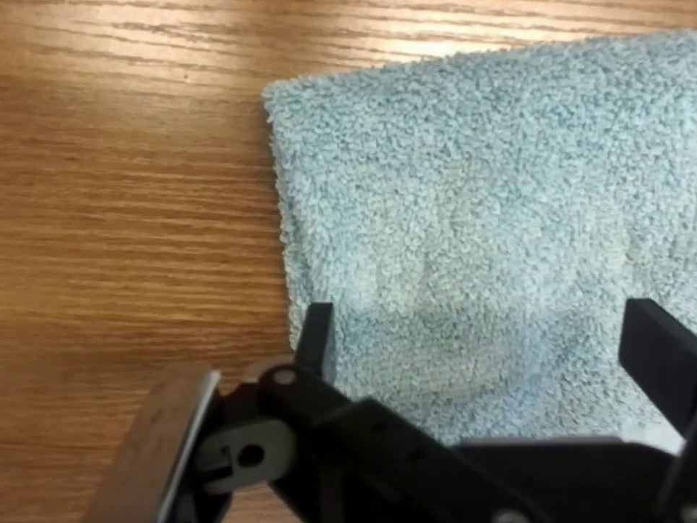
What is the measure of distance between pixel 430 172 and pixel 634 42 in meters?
0.079

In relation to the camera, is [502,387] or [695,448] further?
[502,387]

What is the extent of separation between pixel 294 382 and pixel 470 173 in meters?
0.096

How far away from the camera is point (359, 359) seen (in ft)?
0.577

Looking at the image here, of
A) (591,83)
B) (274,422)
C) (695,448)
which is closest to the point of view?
(695,448)

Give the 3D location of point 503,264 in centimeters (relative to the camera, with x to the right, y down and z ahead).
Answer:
(5.1, 0.1, 17.2)

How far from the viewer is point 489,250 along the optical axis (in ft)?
0.563

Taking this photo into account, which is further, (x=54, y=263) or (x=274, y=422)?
(x=54, y=263)

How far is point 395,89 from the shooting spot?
0.167m

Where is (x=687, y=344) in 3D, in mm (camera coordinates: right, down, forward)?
(79, 19, 118)

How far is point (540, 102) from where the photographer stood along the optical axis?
166 millimetres

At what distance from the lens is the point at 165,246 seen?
0.179 m

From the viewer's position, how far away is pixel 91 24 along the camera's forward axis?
0.170 metres

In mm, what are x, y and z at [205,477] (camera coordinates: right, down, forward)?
(-26, 40, 100)

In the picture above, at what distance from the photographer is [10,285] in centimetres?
17.8

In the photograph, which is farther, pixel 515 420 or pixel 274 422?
pixel 515 420

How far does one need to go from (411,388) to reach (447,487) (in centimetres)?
10.5

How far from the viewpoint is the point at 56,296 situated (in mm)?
180

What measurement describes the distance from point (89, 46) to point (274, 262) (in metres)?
0.086

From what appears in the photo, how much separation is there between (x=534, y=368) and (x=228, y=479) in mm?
115

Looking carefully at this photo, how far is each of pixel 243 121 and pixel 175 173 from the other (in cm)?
2.7

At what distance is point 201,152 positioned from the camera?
17.6 cm

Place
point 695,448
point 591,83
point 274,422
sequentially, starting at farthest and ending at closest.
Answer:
point 591,83
point 274,422
point 695,448
